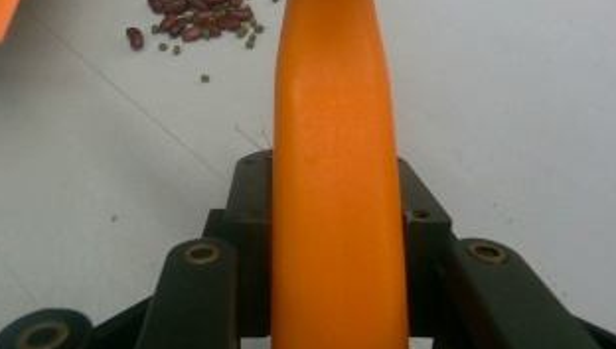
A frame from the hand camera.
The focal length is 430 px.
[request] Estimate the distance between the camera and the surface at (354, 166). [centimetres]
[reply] 7.9
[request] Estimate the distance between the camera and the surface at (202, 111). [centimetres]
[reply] 22.0
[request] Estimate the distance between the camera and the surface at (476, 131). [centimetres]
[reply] 22.2
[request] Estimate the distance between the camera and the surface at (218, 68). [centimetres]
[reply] 23.4
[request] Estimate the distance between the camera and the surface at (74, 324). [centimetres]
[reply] 5.9
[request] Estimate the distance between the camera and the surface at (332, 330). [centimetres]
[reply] 6.9
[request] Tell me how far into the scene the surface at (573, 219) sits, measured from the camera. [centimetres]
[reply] 20.1
